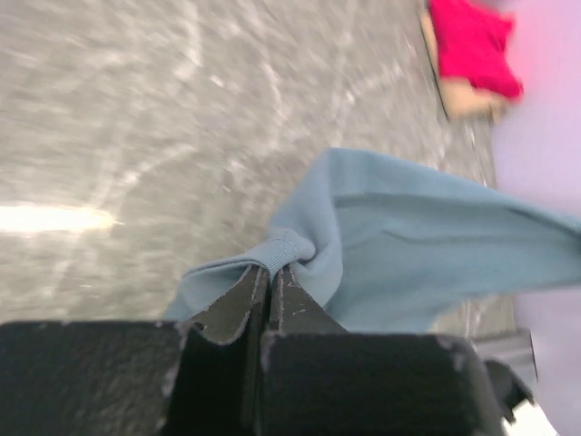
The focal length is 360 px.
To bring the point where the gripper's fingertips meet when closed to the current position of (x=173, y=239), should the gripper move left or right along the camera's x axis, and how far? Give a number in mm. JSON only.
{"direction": "left", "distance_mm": 142}

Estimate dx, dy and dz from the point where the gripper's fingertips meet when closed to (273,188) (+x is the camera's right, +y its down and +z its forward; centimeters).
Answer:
(-1.7, -6.5, 37.6)

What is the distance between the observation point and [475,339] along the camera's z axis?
65.8cm

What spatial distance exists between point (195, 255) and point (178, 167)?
119 millimetres

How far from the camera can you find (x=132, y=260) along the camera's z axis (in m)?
0.43

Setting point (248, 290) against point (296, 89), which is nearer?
point (248, 290)

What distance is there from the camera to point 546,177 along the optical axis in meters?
0.69

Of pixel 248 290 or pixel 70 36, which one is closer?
pixel 248 290

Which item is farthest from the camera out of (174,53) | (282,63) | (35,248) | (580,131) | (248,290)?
(580,131)

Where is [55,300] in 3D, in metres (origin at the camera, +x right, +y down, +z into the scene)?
(-0.259, 0.088, 0.390)

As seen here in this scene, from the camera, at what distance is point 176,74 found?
488 millimetres

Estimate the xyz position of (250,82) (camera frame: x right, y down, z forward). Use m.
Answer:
(-0.059, -0.208, 0.535)

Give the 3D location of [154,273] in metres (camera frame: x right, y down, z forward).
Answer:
(-0.166, 0.066, 0.438)

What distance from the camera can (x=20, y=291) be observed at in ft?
1.24

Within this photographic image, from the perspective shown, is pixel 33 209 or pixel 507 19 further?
pixel 507 19

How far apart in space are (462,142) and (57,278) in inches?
28.90

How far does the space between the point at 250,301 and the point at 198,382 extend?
2.01 inches

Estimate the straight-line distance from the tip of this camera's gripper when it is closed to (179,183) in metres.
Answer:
0.35

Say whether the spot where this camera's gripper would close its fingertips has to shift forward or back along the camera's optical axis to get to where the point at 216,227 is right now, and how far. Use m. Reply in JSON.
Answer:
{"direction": "forward", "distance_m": 0.331}

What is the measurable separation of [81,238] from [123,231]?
0.148 ft

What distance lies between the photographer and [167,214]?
17.91 inches

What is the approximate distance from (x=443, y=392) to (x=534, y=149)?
857mm

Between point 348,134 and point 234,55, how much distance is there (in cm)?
21.9

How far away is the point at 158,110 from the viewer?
0.47m

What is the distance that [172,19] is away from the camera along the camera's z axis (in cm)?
49.7

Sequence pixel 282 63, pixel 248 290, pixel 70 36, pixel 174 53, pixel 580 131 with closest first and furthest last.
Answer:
pixel 248 290 → pixel 70 36 → pixel 174 53 → pixel 282 63 → pixel 580 131

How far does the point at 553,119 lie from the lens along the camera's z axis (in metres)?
0.69
